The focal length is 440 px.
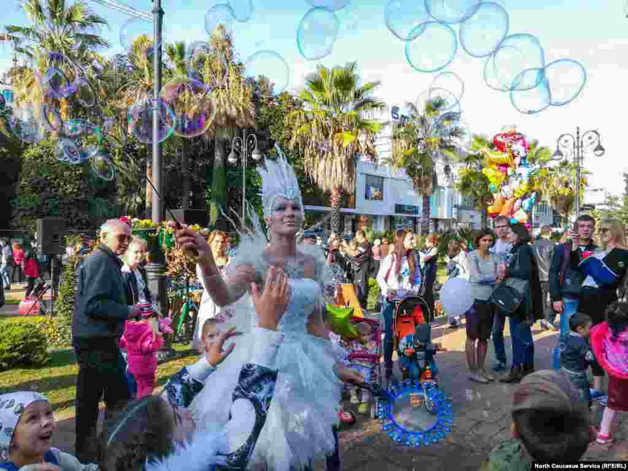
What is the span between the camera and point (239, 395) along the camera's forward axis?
1.39 m

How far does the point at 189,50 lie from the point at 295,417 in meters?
6.21

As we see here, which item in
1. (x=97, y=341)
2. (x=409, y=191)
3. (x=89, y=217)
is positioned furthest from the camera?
(x=409, y=191)

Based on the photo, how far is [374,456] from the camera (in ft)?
11.5

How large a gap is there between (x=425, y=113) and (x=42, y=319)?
18897mm

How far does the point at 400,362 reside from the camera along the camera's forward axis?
4914mm

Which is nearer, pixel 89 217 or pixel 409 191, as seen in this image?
pixel 89 217

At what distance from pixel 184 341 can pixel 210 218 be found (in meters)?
17.0

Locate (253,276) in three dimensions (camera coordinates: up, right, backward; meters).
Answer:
(-0.23, -0.35, -2.55)

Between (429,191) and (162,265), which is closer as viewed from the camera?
(162,265)

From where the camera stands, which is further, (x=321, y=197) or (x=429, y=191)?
(x=321, y=197)

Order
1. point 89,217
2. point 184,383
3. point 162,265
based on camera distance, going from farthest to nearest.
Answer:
1. point 89,217
2. point 162,265
3. point 184,383

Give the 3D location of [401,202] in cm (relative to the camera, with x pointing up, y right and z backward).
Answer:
(288, 767, -3903)

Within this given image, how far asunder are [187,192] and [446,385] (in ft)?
70.0

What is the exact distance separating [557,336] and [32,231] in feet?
62.4

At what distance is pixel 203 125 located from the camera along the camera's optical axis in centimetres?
621

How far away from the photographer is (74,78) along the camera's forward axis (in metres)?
7.89

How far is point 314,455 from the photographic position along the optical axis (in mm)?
2158

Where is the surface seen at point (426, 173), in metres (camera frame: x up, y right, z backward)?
(3.19, 5.82, -23.00)

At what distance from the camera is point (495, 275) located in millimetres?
5473

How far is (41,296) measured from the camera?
1036cm

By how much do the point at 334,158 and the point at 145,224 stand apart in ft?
42.1

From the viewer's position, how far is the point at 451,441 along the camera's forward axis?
3738 millimetres
